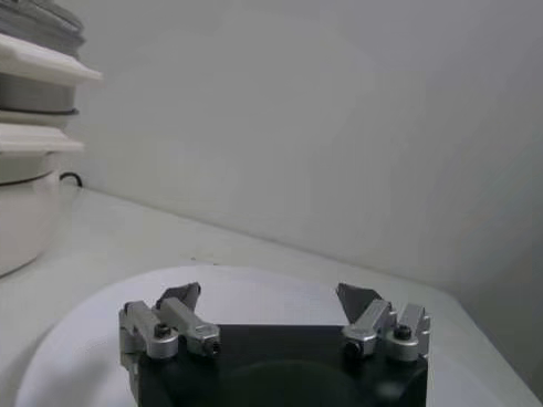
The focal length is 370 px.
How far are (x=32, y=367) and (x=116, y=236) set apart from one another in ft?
0.882

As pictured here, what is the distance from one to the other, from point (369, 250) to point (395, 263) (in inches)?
1.70

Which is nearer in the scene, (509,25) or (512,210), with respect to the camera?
(509,25)

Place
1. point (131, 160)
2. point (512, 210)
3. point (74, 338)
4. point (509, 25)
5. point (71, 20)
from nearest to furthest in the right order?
point (74, 338) → point (71, 20) → point (509, 25) → point (512, 210) → point (131, 160)

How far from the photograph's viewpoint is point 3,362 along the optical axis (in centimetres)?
22.4

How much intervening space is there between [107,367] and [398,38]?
1.685 feet

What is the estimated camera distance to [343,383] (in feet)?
0.425

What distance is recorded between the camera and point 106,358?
9.09 inches

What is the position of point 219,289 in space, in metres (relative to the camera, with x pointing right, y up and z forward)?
(-0.051, -0.084, 0.355)

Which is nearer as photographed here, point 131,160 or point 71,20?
point 71,20

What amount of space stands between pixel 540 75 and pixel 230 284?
481mm

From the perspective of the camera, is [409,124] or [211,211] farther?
[211,211]

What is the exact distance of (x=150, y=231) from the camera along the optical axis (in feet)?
1.618

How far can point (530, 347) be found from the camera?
567 millimetres

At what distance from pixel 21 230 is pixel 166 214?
0.283 metres

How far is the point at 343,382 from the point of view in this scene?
0.130 metres

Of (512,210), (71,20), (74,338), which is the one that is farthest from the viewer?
(512,210)

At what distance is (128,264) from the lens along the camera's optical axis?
0.389 meters

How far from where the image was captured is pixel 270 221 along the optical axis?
579 mm

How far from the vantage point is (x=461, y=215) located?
541mm

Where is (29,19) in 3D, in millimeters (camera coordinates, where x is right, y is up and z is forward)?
(-173, 131, 252)

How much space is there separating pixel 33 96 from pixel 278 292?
0.283 meters

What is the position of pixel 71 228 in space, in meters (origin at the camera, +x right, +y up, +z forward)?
(-0.248, -0.031, 0.440)
